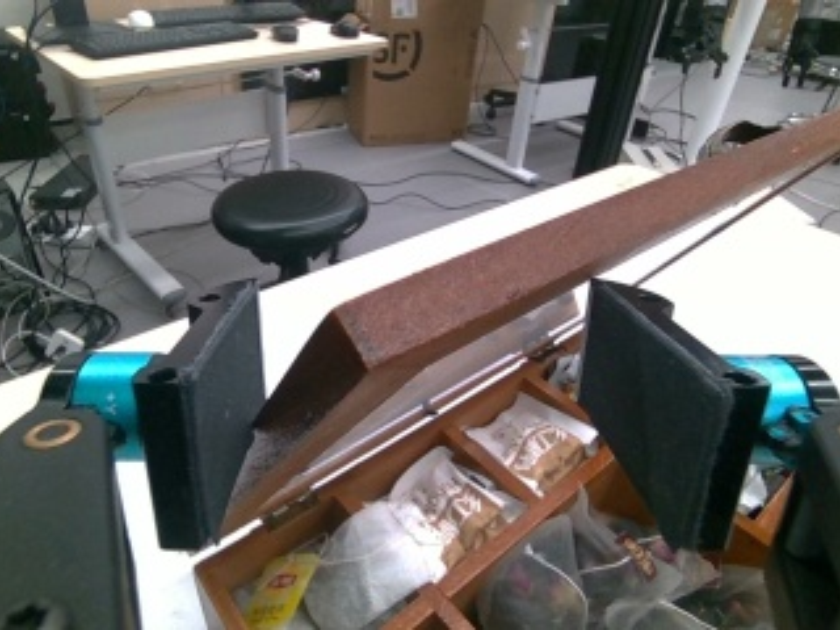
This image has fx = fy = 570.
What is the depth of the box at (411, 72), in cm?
269.8
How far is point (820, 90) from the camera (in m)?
3.357
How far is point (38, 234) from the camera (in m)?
1.842
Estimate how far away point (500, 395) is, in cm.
29.6
